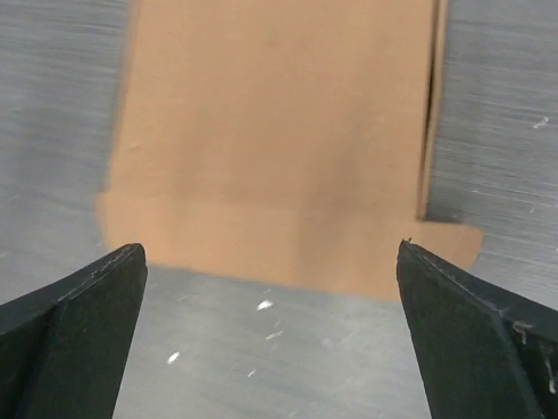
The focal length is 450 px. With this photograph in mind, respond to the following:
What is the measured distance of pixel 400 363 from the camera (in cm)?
36.7

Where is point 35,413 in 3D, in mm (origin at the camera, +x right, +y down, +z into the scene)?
(-46, 38, 83)

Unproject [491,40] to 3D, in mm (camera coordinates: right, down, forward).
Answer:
(171, -137, 356)

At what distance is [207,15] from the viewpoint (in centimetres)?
35.7

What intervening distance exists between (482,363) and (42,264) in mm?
481

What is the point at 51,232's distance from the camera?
18.50 inches

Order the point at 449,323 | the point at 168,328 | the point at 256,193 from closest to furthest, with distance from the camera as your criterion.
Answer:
the point at 449,323 → the point at 256,193 → the point at 168,328

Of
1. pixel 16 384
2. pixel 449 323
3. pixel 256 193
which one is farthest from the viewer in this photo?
pixel 256 193

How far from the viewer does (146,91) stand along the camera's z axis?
0.370 metres

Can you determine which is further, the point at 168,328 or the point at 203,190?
the point at 168,328

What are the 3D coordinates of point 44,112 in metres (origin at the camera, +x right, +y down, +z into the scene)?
(-0.256, -0.106, 0.479)

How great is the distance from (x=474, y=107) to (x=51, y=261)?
17.15 inches

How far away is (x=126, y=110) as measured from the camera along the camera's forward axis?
1.232 feet

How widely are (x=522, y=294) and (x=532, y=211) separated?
0.211ft

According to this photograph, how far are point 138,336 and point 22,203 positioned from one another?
20.0 centimetres

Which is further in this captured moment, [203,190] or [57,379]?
[203,190]

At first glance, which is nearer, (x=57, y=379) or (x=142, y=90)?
(x=57, y=379)

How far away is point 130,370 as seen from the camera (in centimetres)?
43.7

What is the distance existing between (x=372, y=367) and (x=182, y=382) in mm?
177

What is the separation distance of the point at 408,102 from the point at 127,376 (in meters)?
0.360

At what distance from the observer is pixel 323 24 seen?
33.0cm

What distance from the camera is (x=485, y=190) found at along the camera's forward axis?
13.92 inches

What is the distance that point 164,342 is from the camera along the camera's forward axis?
42.8 centimetres
